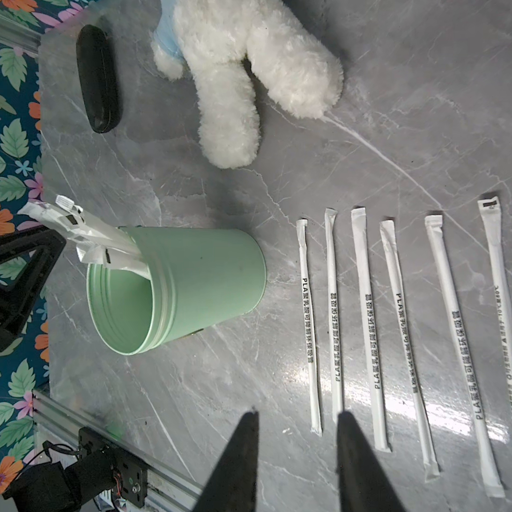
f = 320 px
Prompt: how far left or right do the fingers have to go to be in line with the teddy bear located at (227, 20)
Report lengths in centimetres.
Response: About 5.9 cm left.

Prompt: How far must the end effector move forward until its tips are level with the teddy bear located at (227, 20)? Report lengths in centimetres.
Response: Something like 29.2 cm.

